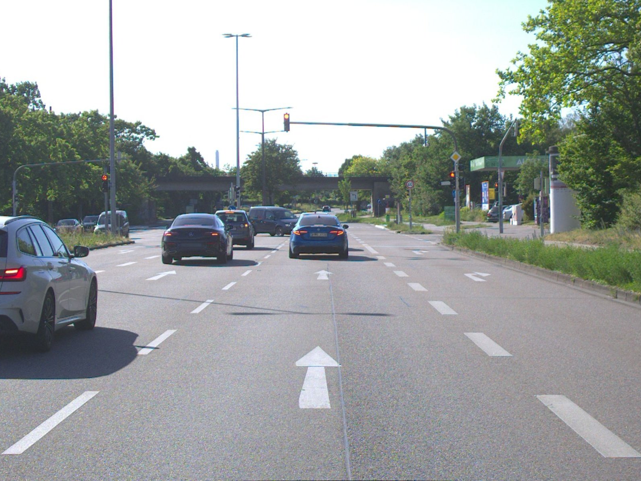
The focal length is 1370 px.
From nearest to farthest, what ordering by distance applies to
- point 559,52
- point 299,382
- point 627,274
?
1. point 299,382
2. point 627,274
3. point 559,52

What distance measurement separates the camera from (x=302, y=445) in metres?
8.87

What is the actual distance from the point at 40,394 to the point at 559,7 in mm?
41737

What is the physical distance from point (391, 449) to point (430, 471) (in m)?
0.74

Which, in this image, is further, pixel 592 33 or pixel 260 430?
pixel 592 33

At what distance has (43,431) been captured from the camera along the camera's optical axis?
30.7ft

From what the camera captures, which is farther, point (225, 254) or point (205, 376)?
point (225, 254)

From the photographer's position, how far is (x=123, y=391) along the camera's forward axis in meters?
11.5

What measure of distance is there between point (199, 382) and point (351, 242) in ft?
104

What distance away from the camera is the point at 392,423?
32.4 ft

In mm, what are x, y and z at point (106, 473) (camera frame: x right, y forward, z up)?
(-1237, 7959, -1337)

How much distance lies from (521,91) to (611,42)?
144 inches

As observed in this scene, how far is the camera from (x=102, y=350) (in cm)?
1487

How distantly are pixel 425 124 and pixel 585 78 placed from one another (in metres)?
12.7

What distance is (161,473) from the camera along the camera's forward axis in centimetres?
795

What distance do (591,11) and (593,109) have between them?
7.42 meters

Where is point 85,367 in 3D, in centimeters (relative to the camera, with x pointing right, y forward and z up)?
(-225, 1321, -121)

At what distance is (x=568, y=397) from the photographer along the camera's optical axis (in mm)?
11439

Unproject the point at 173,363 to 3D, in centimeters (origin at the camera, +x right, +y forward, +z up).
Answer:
(-146, 1370, -122)

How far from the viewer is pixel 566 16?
50.2 m

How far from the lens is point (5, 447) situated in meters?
8.80

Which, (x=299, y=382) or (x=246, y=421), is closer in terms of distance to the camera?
(x=246, y=421)

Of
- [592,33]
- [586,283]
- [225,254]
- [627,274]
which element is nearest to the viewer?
[627,274]
